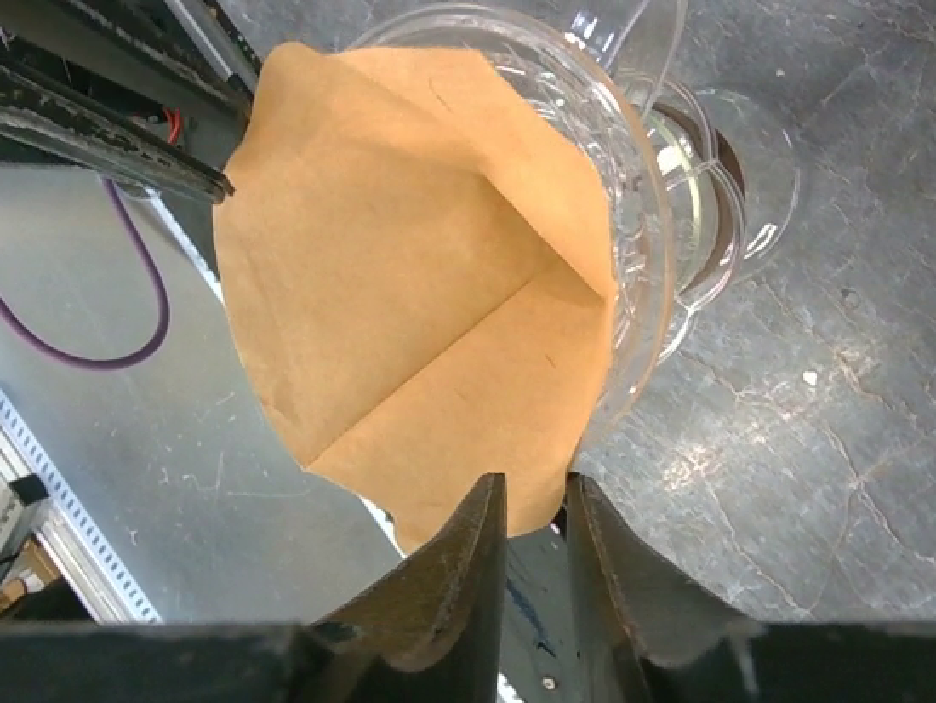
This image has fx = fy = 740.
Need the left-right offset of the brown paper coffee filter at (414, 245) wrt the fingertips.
Just about 0.024 metres to the left.
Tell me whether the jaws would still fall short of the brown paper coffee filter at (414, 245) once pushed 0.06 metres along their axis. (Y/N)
N
